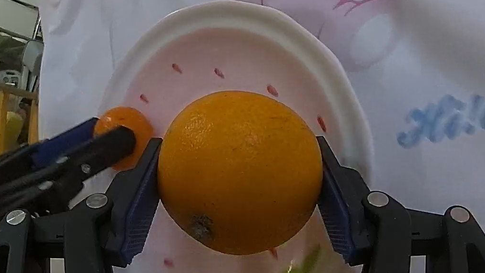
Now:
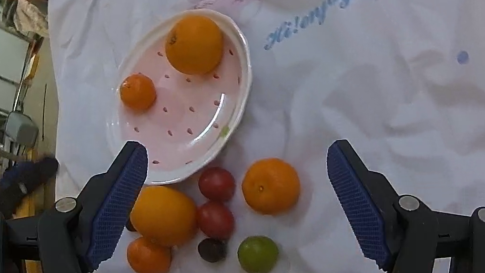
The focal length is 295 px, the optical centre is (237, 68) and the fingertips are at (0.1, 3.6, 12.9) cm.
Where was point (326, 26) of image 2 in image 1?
out of view
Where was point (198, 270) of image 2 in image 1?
out of view
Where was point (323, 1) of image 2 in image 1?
out of view
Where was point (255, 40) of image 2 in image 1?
[384, 111]
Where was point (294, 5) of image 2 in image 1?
[473, 63]
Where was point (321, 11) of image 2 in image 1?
out of view
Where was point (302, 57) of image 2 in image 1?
[480, 195]
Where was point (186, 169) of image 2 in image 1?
out of view
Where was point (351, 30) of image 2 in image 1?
out of view
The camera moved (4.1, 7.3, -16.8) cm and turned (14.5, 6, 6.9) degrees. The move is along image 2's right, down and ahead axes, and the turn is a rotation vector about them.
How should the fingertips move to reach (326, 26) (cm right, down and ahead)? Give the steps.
In image 1: out of view, so can't triangulate
Depth ≈ 24.4 cm
Right of the camera ≈ 7.6 cm
Down from the camera ≈ -3.7 cm
From the fingertips = (right, down, depth) - fingertips = (7.6, -3.7, 24.4) - (0.1, 3.6, 12.9) = (7.5, -7.3, 11.5) cm
Would the fingertips close on that exact spot? no
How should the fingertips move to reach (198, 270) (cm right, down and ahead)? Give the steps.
In image 1: out of view, so can't triangulate
Depth ≈ 21.9 cm
Right of the camera ≈ -3.5 cm
Down from the camera ≈ 18.2 cm
From the fingertips = (right, down, depth) - fingertips = (-3.5, 18.2, 21.9) - (0.1, 3.6, 12.9) = (-3.6, 14.6, 9.0) cm
Would the fingertips close on that exact spot? no
